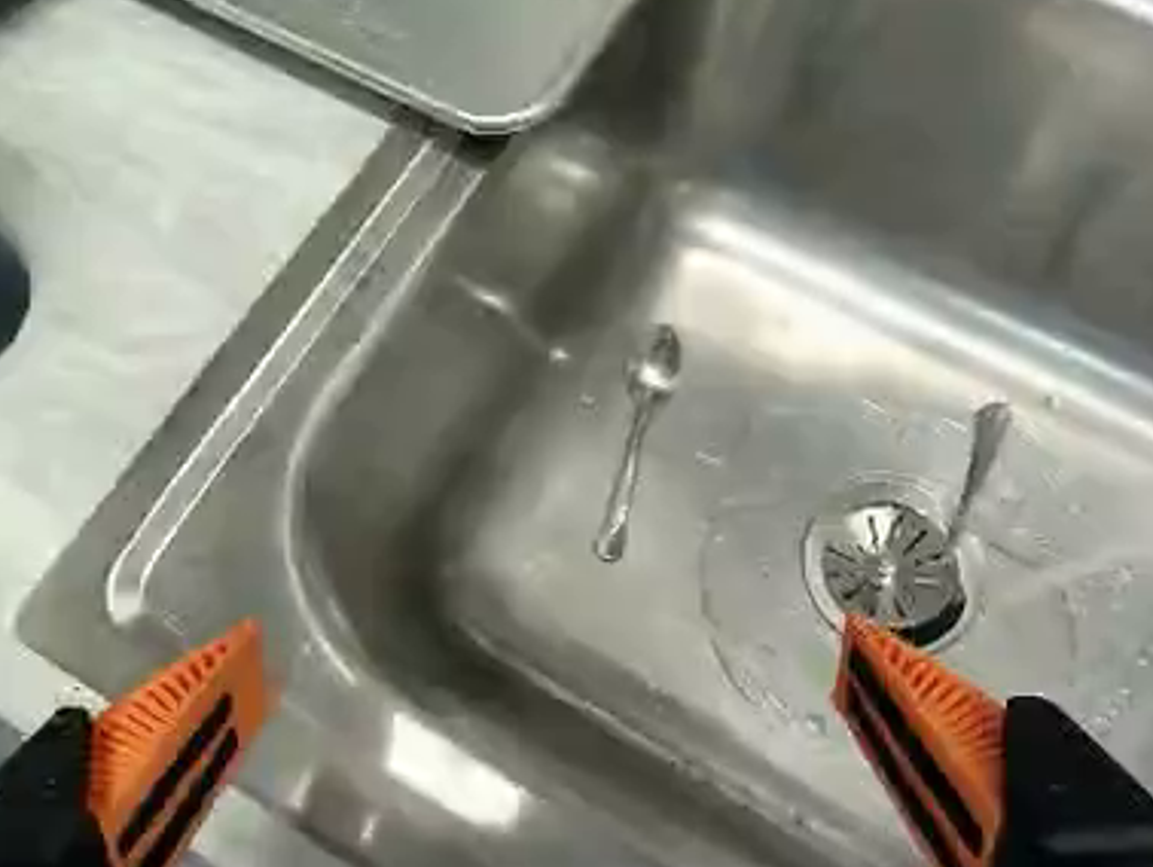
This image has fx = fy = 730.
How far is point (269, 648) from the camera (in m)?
0.243
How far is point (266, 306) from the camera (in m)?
0.273
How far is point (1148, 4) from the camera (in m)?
0.312
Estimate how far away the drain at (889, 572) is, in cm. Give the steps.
True size ~ 9.6 cm
Opposite edges: (806, 572), (959, 572)
Apparent size = 959 - 806 = 153 px
Distance from the camera = focal length * true size / apparent size = 730 * 9.6 / 153 = 45.8 cm
